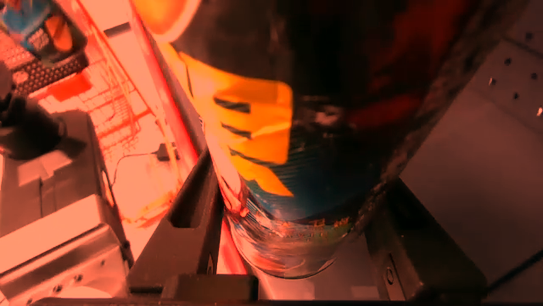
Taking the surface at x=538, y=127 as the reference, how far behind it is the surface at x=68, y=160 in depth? 17.3 centimeters.
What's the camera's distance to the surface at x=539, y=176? 25.1 centimeters.
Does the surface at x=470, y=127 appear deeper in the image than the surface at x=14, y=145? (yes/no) No.
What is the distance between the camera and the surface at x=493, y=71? 26.6 centimeters.
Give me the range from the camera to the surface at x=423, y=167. 26.5 centimeters.
